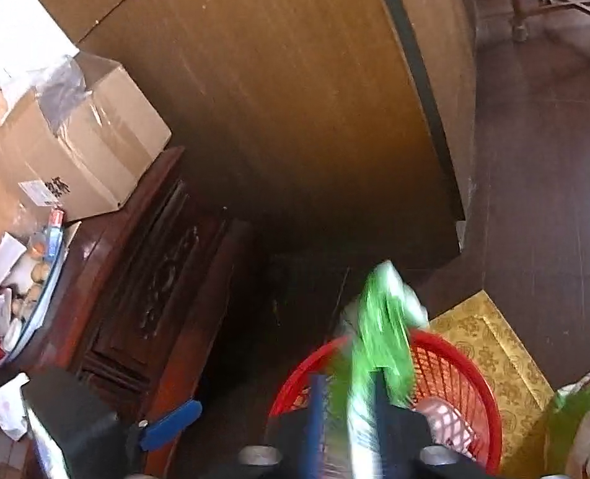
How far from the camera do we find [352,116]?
546 mm

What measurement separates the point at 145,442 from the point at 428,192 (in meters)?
0.558

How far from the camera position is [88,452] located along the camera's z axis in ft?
0.380

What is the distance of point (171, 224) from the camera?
61.8cm

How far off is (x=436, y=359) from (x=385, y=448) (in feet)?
0.882

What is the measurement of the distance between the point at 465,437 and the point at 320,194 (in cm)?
50.9

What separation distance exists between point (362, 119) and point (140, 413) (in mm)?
573

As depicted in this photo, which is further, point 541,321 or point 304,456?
point 541,321

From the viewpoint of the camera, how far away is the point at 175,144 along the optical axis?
0.719 metres

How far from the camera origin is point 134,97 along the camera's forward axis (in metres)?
0.585

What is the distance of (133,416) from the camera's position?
0.522 m

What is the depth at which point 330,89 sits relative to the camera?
0.520 m

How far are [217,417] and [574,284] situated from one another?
78.6 cm

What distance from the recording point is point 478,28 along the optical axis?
1282mm

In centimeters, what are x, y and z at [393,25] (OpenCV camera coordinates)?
(11.0, -26.8, 40.6)

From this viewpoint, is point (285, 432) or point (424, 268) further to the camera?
point (424, 268)

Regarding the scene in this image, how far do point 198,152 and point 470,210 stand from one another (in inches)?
23.03

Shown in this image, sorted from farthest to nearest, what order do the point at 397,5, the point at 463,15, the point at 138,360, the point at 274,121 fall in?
the point at 463,15 > the point at 274,121 > the point at 138,360 > the point at 397,5

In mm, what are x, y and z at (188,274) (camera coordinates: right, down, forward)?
(-186, 58, 645)

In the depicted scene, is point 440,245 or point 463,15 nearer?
point 440,245

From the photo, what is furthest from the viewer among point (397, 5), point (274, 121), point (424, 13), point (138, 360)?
point (274, 121)

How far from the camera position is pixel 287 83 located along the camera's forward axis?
53.5 cm

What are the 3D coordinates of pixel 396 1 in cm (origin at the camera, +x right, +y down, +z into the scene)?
(11.0, -29.3, 38.7)
